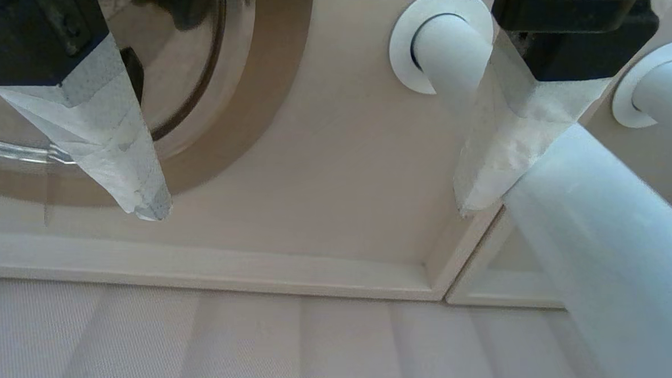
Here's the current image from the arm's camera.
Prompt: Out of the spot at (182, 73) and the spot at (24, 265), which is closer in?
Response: The spot at (182, 73).

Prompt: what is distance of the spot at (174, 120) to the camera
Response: 238 millimetres.

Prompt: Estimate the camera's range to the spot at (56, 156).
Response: 248 millimetres.

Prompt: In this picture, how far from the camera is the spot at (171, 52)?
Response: 212 millimetres.

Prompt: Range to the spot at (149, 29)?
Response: 203 millimetres.

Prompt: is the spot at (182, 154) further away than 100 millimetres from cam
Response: Yes.

